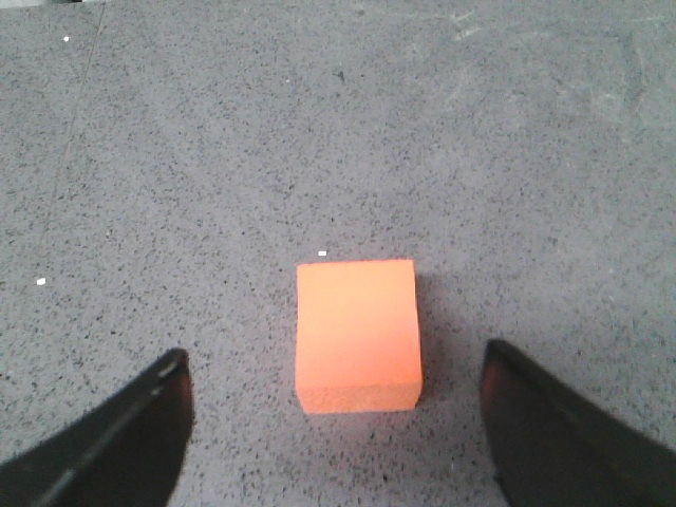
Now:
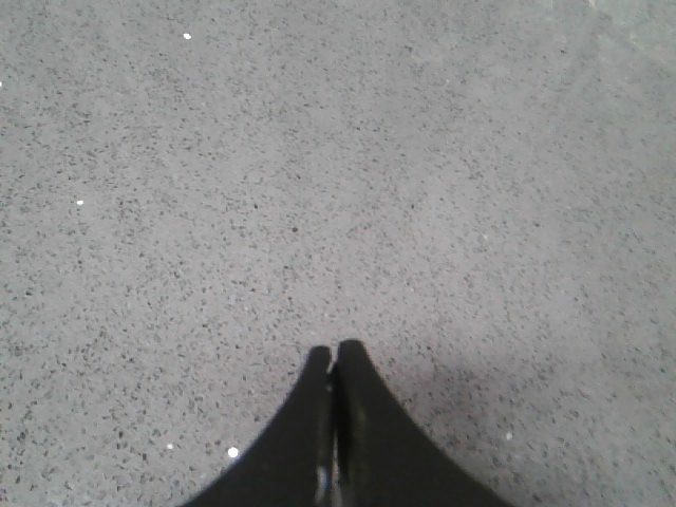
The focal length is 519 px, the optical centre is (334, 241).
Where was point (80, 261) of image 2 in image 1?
out of view
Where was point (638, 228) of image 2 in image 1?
out of view
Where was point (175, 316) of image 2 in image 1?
out of view
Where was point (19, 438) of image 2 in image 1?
out of view
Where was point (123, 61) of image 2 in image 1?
[240, 279]
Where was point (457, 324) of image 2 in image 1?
out of view
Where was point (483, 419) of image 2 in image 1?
out of view
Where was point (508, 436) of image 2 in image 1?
out of view
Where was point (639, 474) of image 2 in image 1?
out of view
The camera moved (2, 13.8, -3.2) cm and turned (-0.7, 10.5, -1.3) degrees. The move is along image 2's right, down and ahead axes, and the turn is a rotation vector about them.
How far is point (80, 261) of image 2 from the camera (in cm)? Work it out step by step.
In image 1: out of view, so can't triangulate
Depth ≈ 27.7 cm
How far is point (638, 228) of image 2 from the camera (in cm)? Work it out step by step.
In image 1: out of view, so can't triangulate
Depth ≈ 33.7 cm
